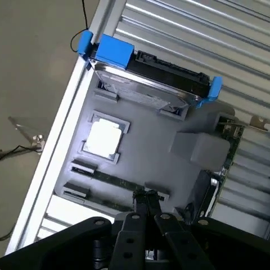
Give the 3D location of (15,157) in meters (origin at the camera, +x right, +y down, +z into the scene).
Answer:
(-0.638, 0.122, 1.154)

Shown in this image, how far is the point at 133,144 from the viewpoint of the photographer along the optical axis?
324 mm

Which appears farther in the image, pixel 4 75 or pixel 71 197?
pixel 4 75

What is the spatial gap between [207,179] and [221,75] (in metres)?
0.165

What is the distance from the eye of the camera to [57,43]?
116.2 cm

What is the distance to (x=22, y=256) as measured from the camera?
0.075m

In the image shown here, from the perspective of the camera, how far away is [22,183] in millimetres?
1154

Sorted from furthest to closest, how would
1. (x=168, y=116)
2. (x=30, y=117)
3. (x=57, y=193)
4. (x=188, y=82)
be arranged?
1. (x=30, y=117)
2. (x=57, y=193)
3. (x=168, y=116)
4. (x=188, y=82)

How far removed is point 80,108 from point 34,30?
107.8 centimetres

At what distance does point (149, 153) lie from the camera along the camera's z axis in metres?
0.325

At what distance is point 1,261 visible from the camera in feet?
0.236

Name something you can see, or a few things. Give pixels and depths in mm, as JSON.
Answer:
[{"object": "tray", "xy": [151, 140], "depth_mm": 325}, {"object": "ram", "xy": [116, 181], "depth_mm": 319}, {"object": "green card", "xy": [236, 136], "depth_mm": 253}, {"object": "hard drive", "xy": [145, 83], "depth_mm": 182}]

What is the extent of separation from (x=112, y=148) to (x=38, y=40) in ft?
3.641

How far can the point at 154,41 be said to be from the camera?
332 mm

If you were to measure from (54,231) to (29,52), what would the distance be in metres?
1.105

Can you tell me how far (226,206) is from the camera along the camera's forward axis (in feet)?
1.119

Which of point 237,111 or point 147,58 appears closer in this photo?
point 147,58

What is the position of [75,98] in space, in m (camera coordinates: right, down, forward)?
(-0.090, -0.055, 0.333)
